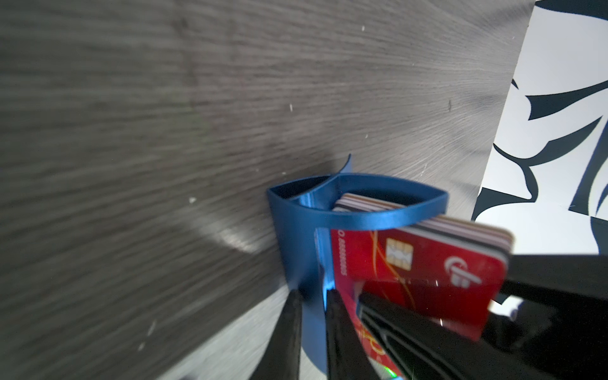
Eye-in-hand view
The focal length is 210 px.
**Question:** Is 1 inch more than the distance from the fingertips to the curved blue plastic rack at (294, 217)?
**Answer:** No

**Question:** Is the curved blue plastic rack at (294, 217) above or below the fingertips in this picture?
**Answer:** Above

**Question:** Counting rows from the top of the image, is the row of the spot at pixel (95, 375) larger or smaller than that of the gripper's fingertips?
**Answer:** Larger

